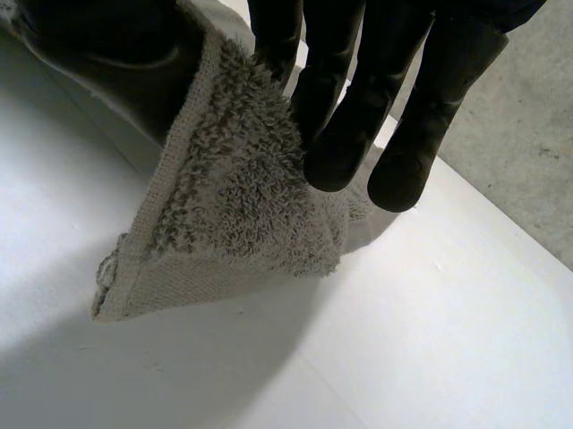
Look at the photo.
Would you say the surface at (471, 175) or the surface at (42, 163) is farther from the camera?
surface at (471, 175)

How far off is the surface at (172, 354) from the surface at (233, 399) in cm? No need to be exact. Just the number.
3

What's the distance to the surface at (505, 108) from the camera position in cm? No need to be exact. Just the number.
54

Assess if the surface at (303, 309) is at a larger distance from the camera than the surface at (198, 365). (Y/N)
Y

